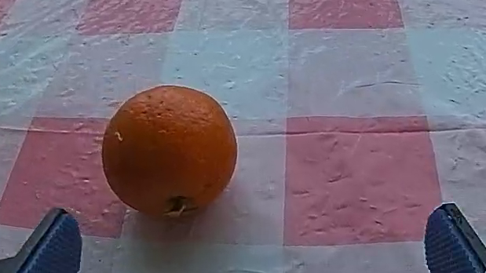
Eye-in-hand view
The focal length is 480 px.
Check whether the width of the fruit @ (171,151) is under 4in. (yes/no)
Yes
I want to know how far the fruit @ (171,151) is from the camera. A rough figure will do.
~6in
